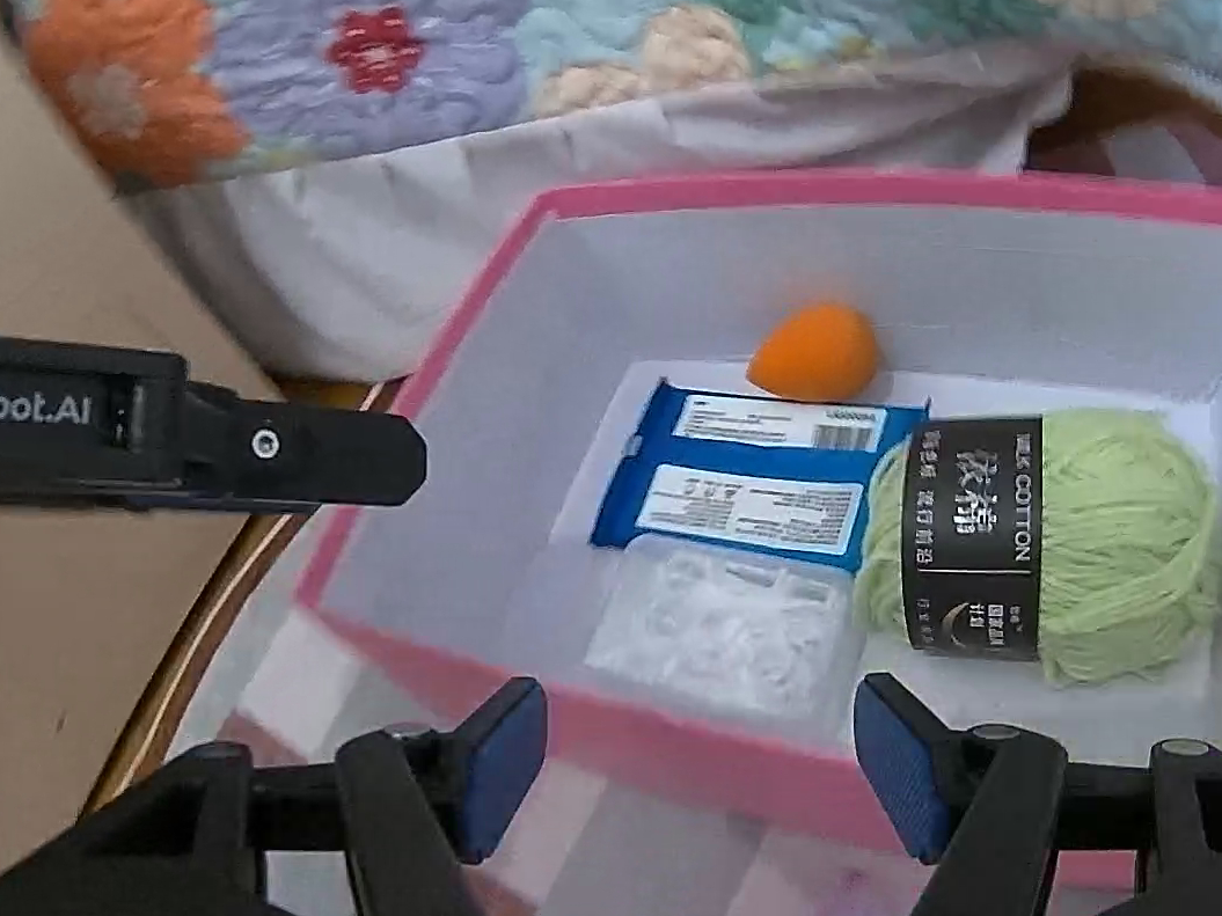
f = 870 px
**Question:** With 12 o'clock as straight ahead, which is closer to the direction of the orange egg-shaped sponge located at column 814, row 367 for a viewer at the camera looking where it looks: 9 o'clock or 3 o'clock?
**Answer:** 3 o'clock

**Question:** In a selfie-style mirrored version of this photo, is the orange egg-shaped sponge located at column 814, row 367 on the left side?
**Answer:** yes

